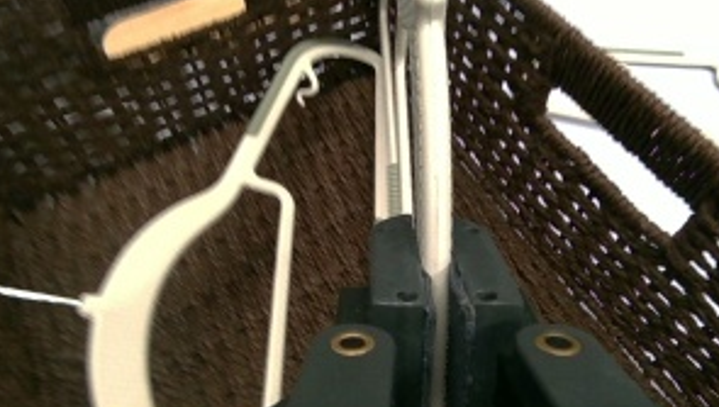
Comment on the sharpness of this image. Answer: The image is rather soft and low in detail, with noticeable blur toward the left side.
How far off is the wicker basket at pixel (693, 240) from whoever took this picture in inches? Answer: Approx. 7.5 in.
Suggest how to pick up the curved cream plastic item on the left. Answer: Grip it by one of its narrow arms and lift it slowly so it doesn't snag on the weave.
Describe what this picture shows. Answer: A dark gripper holds a pale, upright object over a dark brown woven basket, with a cream plastic hanger lying inside it.
